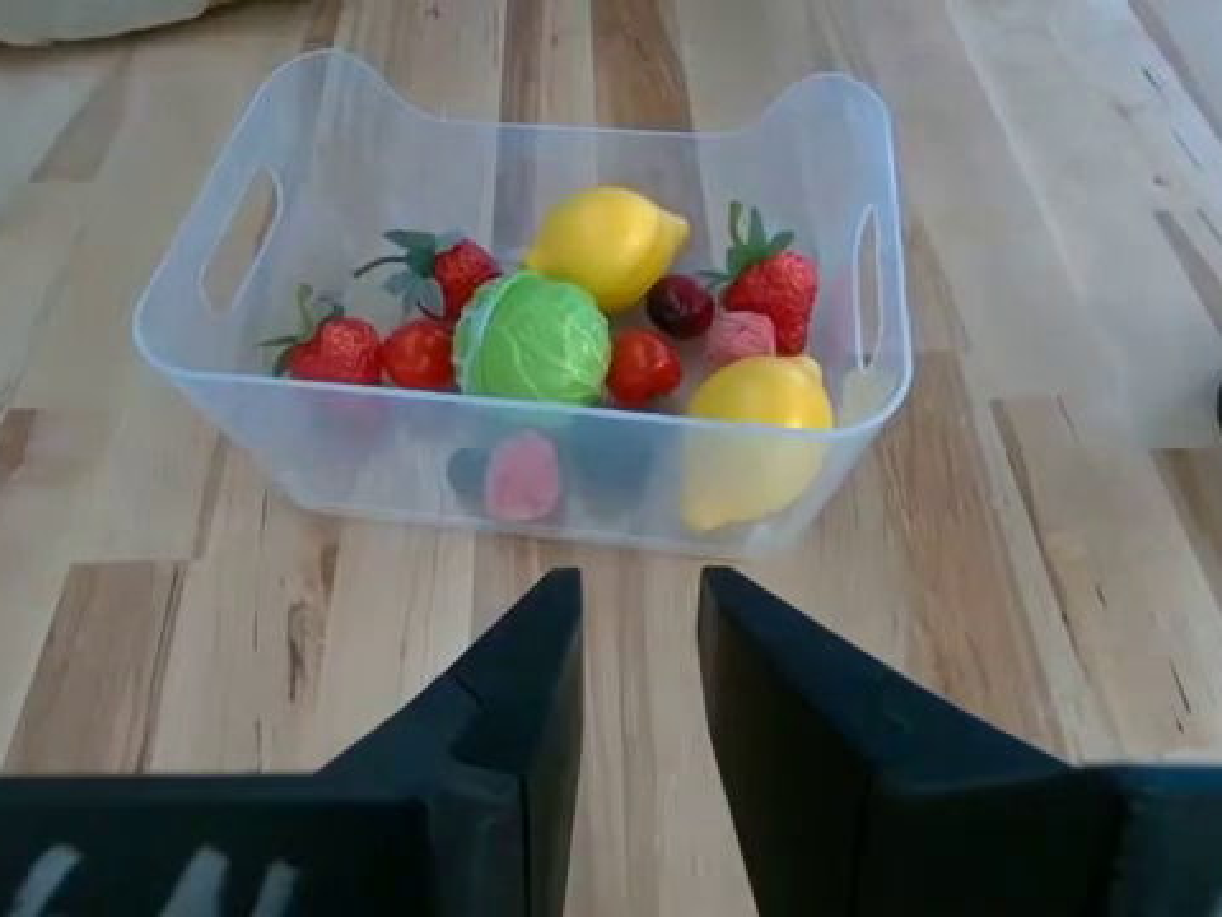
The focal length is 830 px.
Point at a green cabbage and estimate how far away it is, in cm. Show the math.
Pixel: (535, 337)
Edges: (456, 328), (610, 345)
Size in the image = √((610 − 456)² + (345 − 328)²) = 155 px
Physical size ≈ 4.9 cm
Depth = focal length × physical size ÷ size in the image = 830 × 4.9 ÷ 155 = 26.2 cm
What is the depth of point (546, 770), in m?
0.07
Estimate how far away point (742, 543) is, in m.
0.25
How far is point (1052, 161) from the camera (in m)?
0.35
